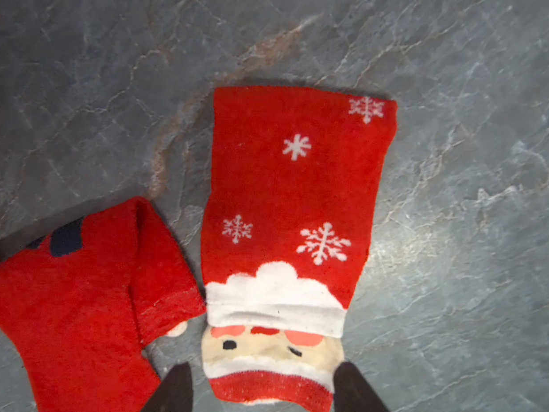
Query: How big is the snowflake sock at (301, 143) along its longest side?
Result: about 158 mm
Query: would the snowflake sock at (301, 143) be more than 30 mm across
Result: yes
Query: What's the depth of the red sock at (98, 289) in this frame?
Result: about 153 mm
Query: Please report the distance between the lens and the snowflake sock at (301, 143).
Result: about 134 mm
